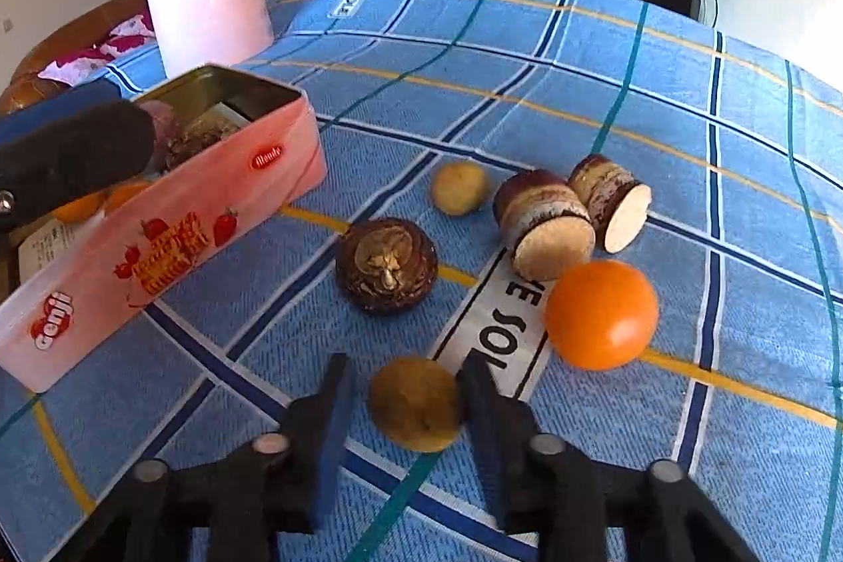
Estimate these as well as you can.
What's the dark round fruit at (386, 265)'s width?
37 millimeters
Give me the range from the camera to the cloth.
177 millimeters
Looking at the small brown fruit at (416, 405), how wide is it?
25 millimeters
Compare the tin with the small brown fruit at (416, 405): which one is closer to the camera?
the small brown fruit
